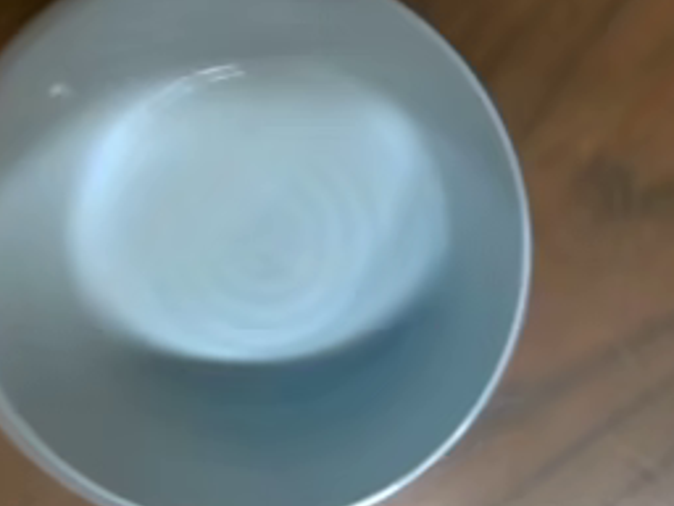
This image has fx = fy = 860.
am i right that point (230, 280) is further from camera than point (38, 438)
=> Yes
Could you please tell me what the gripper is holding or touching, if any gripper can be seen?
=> No gripper is visible
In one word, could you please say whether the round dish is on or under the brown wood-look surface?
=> On
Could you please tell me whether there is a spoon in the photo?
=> No
